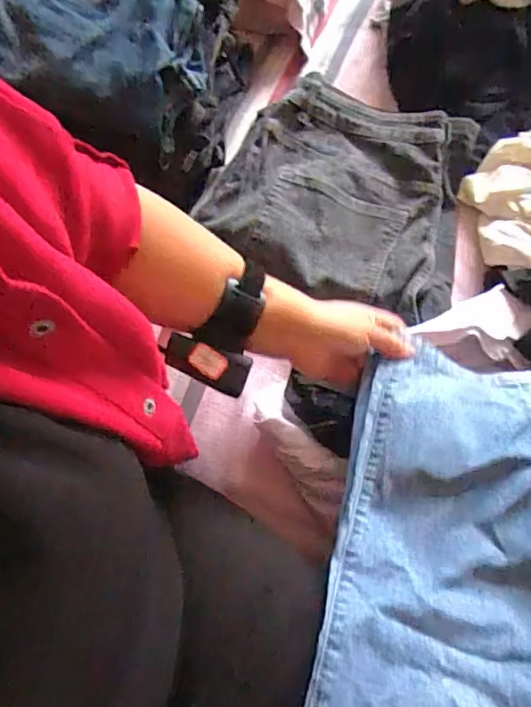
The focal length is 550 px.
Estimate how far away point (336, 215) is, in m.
0.622
